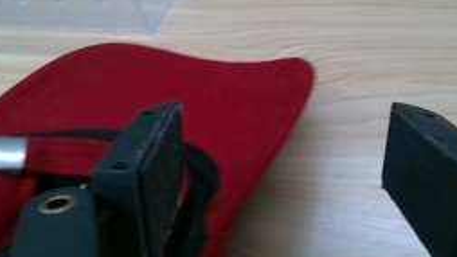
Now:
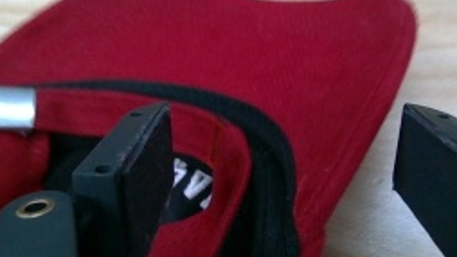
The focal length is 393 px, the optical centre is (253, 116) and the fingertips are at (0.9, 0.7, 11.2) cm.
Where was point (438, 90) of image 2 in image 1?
[348, 132]
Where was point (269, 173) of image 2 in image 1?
[204, 197]
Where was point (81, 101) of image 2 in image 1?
[64, 146]
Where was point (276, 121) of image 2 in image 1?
[214, 160]
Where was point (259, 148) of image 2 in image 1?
[201, 180]
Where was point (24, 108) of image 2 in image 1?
[17, 153]
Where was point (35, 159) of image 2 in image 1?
[23, 194]
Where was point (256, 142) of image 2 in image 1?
[198, 176]
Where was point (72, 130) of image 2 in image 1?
[56, 170]
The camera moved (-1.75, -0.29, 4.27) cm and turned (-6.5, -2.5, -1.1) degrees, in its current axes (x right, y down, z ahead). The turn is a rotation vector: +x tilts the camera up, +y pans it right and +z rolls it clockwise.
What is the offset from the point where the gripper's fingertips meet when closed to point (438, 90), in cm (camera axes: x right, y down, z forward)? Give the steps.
In image 1: (348, 132)
Lens distortion: small
Corrected for the turn = (348, 132) rotated by (6.5, 2.5, 1.1) degrees = (367, 89)
Parallax in x = 367 - 438 = -71 px
Pixels from centre = 367 - 253 = 114 px
Depth = (focal length · move right - pixels from centre · move ahead) / parallax = (393 · (-1.75) - 114 · 4.27) / (-71) = (-687.75 - 486.78) / (-71) = -1174.53 / (-71) = 16.5 cm
Right of the camera = (x - centre x) · depth / focal length = (438 - 253) · 16.5 / 393 = 7.8 cm
Down from the camera = (y - centre y) · depth / focal length = (90 - 116) · 16.5 / 393 = -1.1 cm
From the fingertips = (right, down, depth) - fingertips = (7.8, -1.1, 16.5) - (0.9, 0.7, 11.2) = (6.9, -1.8, 5.3) cm
If I closed now, would that point be between the fingertips? no
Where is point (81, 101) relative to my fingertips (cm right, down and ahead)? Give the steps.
In image 1: (64, 146)
Lens distortion: small
Corrected for the turn = (64, 146) rotated by (6.5, 2.5, 1.1) degrees = (85, 98)
Parallax in x = 85 - 81 = 4 px, too small to triangulate
Depth ≈ 16.7 cm
Right of the camera = (x - centre x) · depth / focal length = (81 - 253) · 16.7 / 393 = -7.3 cm
Down from the camera = (y - centre y) · depth / focal length = (101 - 116) · 16.7 / 393 = -0.6 cm
From the fingertips = (right, down, depth) - fingertips = (-7.3, -0.6, 16.7) - (0.9, 0.7, 11.2) = (-8.2, -1.3, 5.5) cm
If I closed now, would that point be between the fingertips? no
